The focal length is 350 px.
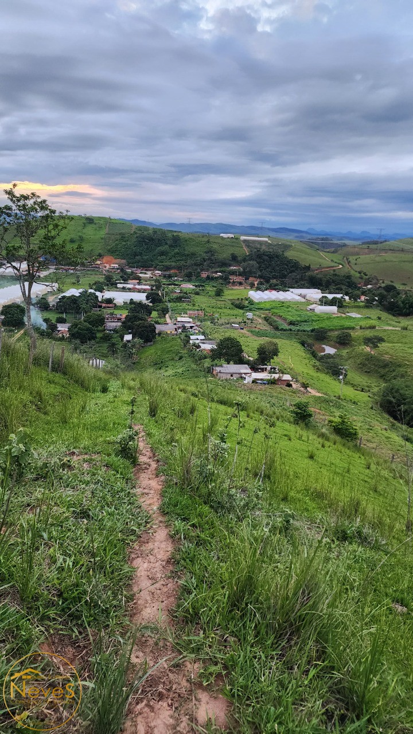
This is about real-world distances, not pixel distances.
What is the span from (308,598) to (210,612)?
2.28 ft

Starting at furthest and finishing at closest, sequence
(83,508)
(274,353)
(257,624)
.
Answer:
(274,353) > (83,508) > (257,624)

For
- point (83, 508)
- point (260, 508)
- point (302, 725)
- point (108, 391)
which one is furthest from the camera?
point (108, 391)

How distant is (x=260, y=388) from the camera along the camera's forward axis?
97.1ft

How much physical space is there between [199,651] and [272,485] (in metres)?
3.25

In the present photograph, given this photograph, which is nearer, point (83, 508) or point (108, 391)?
point (83, 508)

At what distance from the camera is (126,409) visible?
7363mm

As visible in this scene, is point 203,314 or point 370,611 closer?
point 370,611

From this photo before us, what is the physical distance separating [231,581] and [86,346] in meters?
41.1

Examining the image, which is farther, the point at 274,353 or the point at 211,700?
the point at 274,353

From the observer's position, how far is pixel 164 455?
506 cm

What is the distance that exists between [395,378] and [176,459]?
44343 millimetres

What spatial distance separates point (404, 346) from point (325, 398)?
27528 mm

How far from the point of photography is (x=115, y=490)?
13.2 ft

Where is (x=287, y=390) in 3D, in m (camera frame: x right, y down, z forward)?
(7.07, 2.07, 30.34)

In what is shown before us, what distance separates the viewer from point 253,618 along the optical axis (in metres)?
2.40

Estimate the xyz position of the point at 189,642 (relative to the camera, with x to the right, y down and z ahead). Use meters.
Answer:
(-0.12, 1.84, 2.32)

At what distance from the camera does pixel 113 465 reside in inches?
181

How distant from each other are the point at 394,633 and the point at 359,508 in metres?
2.61

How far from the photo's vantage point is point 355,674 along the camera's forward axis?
6.70 ft

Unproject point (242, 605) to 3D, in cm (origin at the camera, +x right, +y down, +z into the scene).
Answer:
(25, 166, 242)

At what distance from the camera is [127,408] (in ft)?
24.8

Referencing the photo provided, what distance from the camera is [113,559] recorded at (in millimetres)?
2869
